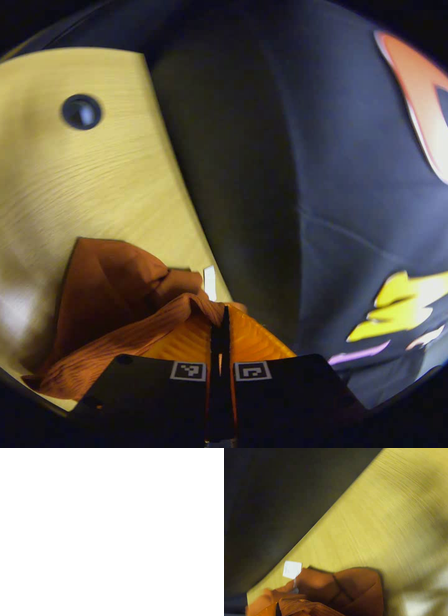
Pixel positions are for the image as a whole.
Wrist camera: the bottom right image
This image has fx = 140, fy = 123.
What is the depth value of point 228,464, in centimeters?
The camera is 10.7 cm from point 228,464.
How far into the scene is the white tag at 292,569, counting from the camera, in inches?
It's roughly 13.6 in from the lens.
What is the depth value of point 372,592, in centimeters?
Its depth is about 17.2 cm.
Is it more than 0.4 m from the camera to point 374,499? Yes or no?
No
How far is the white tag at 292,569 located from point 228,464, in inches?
The distance is about 12.5 in.
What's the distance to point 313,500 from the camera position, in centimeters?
It's about 24.6 cm away.
